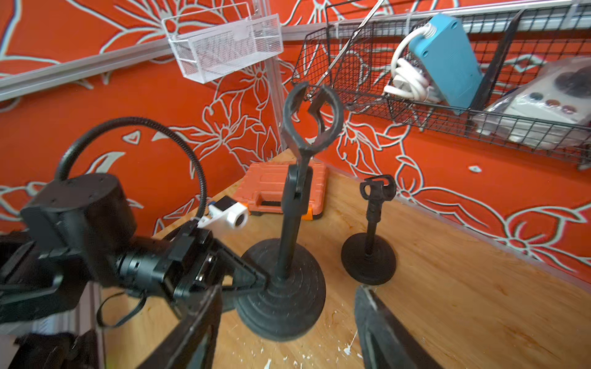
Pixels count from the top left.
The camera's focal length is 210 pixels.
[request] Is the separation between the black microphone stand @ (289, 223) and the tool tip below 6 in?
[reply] yes
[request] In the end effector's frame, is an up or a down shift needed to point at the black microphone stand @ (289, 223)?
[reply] down
